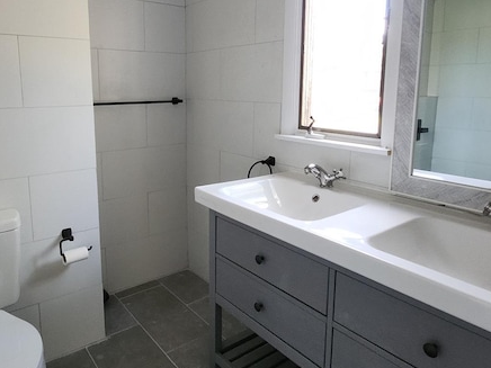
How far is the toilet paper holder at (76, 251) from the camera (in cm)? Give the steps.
Edges: (68, 227), (68, 265)
Physical size ≈ 17.9 cm
Apparent size = 265 - 227 = 38 px
Focal length ≈ 380 px
Distance from the camera = focal length × physical size / apparent size = 380 × 17.9 / 38 = 179.0 cm
